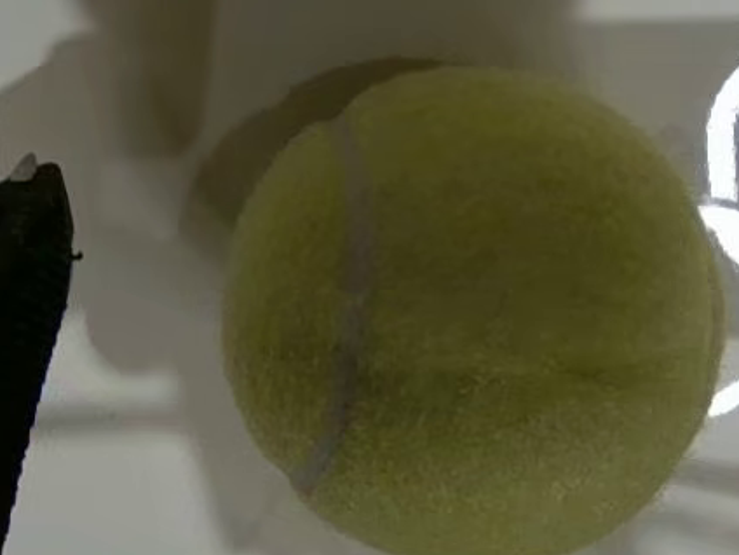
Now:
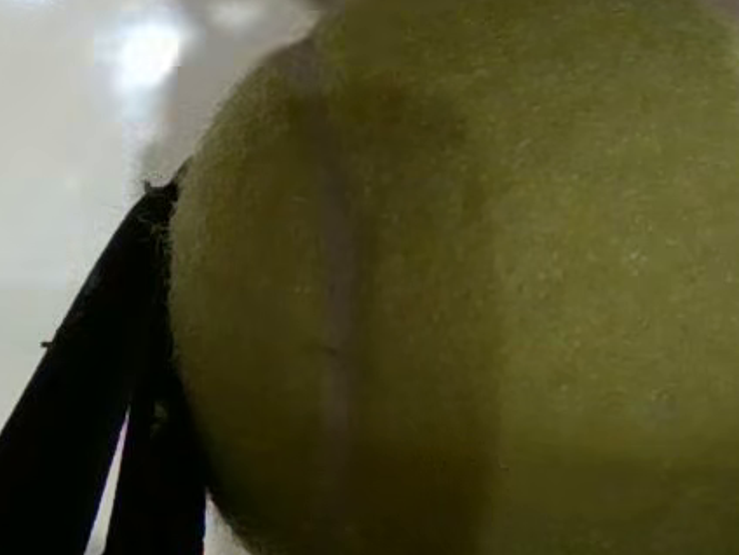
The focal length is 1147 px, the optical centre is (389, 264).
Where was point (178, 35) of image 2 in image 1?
out of view
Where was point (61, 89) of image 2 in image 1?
out of view
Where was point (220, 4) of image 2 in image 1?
out of view
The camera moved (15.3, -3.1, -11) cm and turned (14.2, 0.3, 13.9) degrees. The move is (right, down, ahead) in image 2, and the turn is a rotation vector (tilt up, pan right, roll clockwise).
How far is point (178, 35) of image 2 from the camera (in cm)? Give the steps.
Match in image 1: out of view, so can't triangulate
Depth ≈ 27.3 cm
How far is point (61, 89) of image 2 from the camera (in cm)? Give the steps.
Match in image 1: out of view, so can't triangulate
Depth ≈ 27.2 cm
